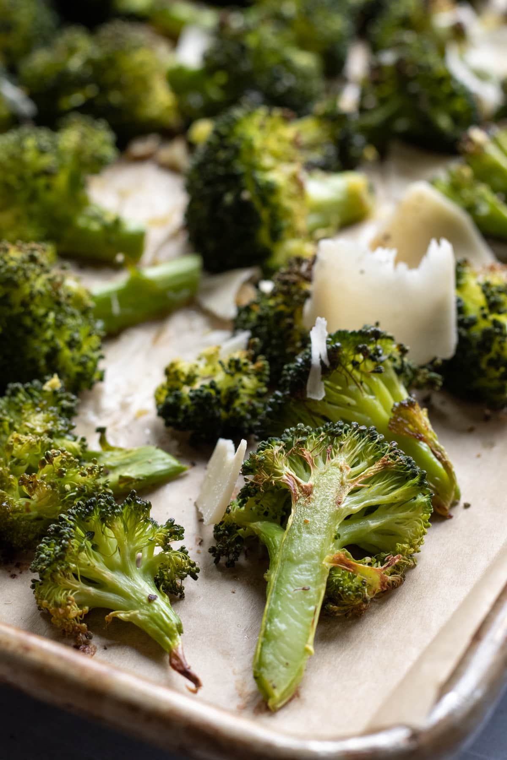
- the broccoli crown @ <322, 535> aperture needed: 41mm
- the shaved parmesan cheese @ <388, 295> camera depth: 298mm
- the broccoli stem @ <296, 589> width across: 12mm
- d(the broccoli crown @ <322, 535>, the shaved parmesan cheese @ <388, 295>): 78mm
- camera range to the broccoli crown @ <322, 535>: 248mm
